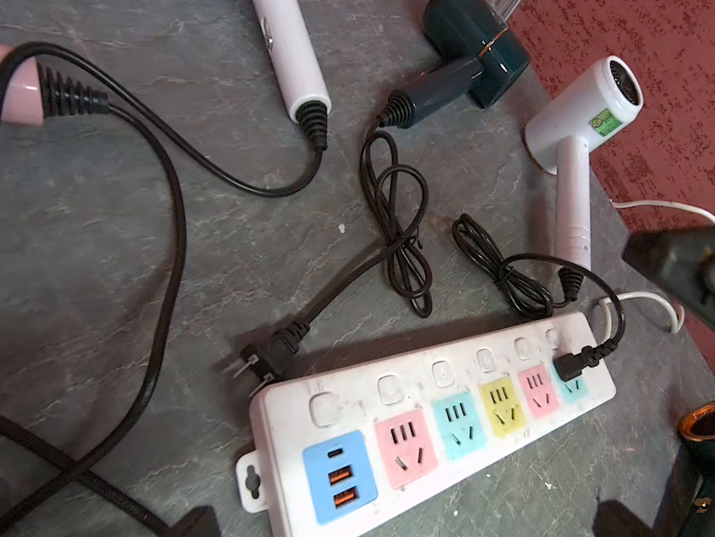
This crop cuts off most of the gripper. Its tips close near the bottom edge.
What's the forward offset of the long white pastel-socket power strip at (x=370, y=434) from the fingertips along the tool axis? [m] -> 0.095 m
is it lined up with the long white pastel-socket power strip within 0.04 m or not
Return a boolean. -> false
Quick check: fingertips to the black plug at (x=267, y=358), along the approach axis, how far? [m] -> 0.117 m
My fingers vs the black plug at (x=267, y=358): how far apart, left to right? [m] -> 0.077 m to the left
